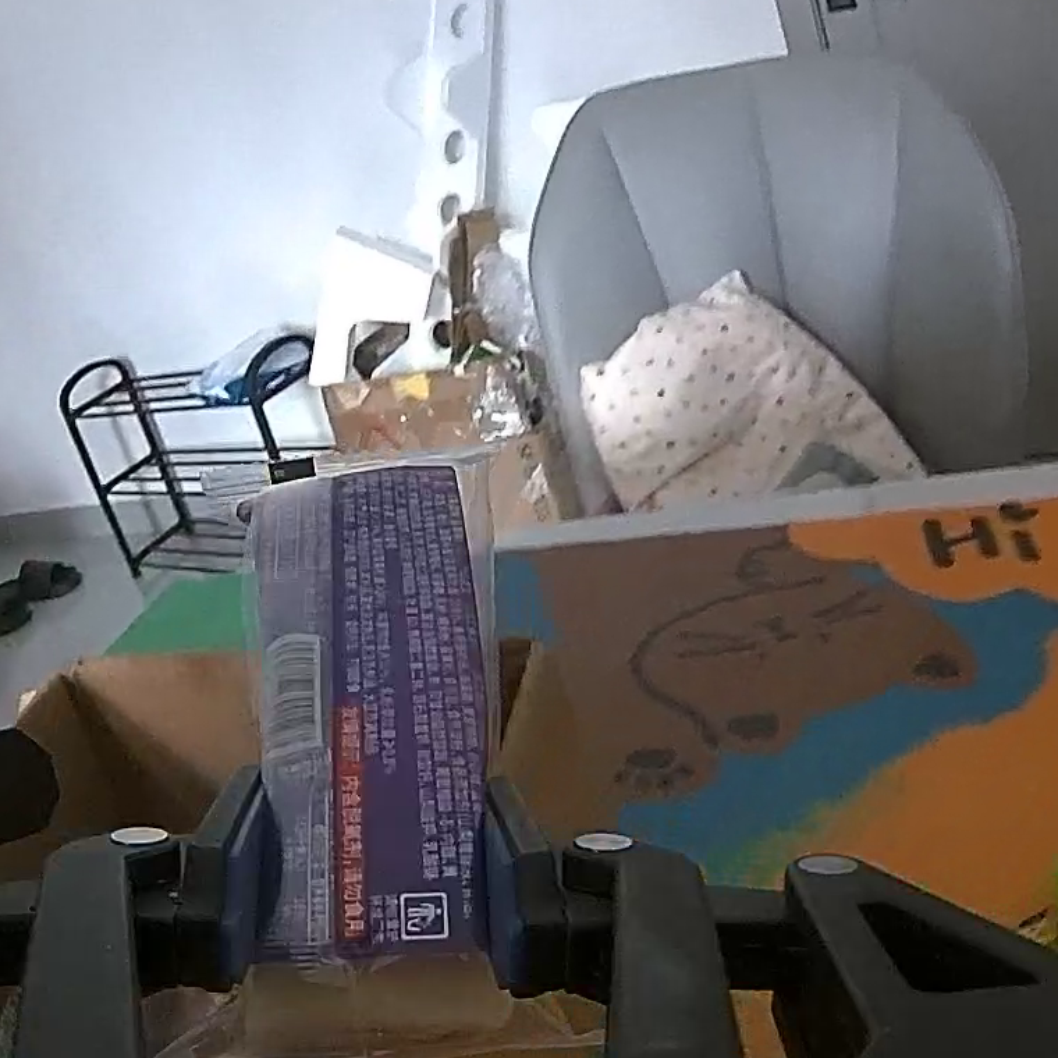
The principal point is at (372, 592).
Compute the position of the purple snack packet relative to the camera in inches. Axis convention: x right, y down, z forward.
0.0, 0.8, 5.5
